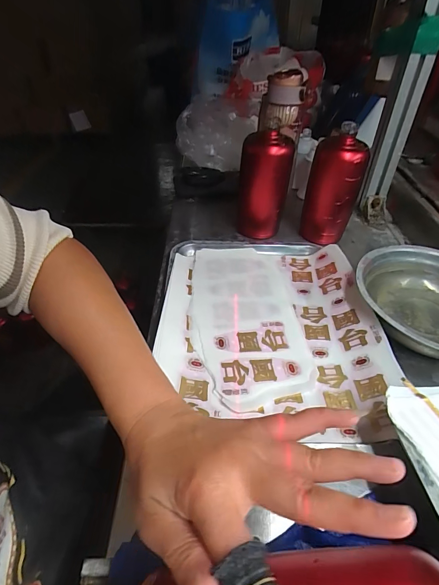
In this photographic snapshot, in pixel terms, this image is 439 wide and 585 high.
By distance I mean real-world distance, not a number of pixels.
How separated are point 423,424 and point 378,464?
130 millimetres

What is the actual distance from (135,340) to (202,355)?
12.5 centimetres

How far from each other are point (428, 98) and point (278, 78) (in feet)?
3.082

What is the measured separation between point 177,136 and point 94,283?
0.593 meters

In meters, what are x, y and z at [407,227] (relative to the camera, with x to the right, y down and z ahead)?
(0.390, -0.136, 0.699)

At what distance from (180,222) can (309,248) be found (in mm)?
241

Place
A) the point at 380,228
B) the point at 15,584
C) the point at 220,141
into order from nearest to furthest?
the point at 15,584 < the point at 380,228 < the point at 220,141

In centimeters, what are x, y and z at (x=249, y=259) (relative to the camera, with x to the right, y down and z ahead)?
(4.8, -5.3, 54.3)

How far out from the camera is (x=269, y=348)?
41.2cm

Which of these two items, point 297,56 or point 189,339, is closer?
point 189,339

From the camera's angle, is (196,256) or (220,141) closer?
(196,256)

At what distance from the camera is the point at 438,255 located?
0.487 metres

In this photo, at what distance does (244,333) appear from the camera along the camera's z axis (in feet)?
1.391

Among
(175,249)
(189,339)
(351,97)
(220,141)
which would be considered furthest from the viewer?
(351,97)

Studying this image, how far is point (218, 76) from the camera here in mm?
1090

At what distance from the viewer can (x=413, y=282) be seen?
19.30 inches

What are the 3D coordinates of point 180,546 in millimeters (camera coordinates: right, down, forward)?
(-20, 128, 169)

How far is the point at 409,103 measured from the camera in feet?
1.792

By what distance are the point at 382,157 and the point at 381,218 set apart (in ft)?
0.366

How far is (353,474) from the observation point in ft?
0.621

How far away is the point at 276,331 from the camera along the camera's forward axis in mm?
429

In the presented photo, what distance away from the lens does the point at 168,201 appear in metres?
2.214

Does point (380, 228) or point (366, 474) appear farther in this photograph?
point (380, 228)
